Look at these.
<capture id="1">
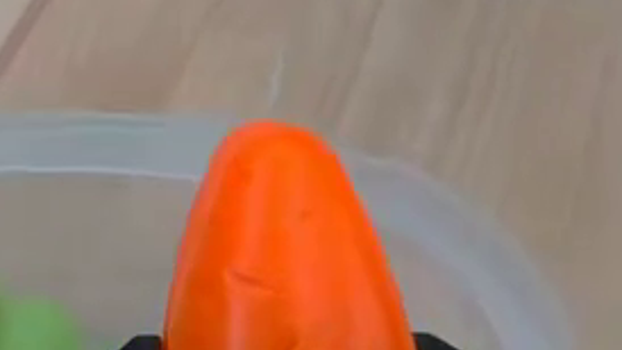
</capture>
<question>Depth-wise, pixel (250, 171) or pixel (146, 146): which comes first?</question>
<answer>pixel (250, 171)</answer>
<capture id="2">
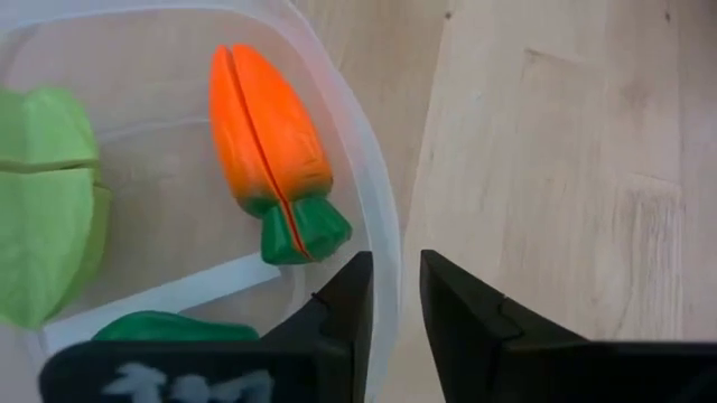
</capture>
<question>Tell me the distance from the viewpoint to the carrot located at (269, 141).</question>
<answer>about 120 mm</answer>
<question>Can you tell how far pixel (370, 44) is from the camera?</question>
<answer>about 183 mm</answer>
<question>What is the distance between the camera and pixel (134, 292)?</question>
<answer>about 142 mm</answer>
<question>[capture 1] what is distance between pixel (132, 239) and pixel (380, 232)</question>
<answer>about 63 mm</answer>
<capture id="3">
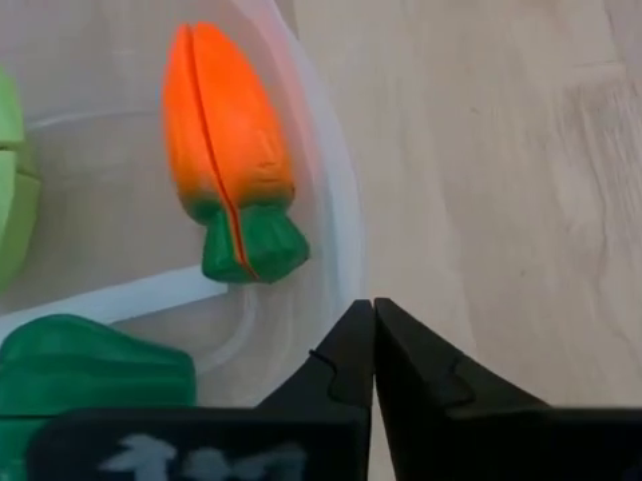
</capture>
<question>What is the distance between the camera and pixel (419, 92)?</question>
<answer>about 178 mm</answer>
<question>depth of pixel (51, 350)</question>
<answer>about 119 mm</answer>
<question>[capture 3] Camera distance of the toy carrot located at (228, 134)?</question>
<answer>about 125 mm</answer>
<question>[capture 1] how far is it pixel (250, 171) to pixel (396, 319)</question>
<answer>about 27 mm</answer>
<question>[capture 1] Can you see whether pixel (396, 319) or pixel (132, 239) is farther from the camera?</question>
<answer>pixel (132, 239)</answer>
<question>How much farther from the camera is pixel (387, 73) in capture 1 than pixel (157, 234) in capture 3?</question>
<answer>58 mm</answer>
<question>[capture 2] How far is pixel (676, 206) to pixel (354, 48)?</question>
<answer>about 184 mm</answer>
